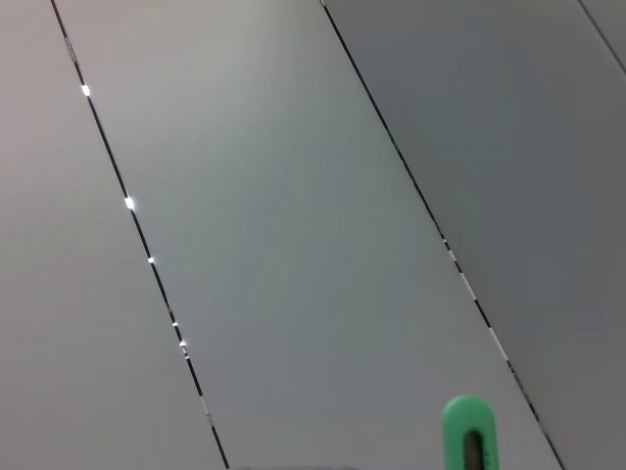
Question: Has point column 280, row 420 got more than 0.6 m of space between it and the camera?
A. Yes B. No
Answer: A. Yes

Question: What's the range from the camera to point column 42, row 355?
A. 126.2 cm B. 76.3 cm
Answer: B. 76.3 cm

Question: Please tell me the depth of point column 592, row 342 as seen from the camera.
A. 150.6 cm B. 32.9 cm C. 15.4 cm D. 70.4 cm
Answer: D. 70.4 cm

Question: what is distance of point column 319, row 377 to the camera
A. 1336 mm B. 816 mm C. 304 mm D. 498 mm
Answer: B. 816 mm

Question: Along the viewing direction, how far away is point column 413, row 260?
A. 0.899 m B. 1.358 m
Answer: A. 0.899 m

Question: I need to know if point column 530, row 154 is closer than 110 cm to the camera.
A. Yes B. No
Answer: A. Yes

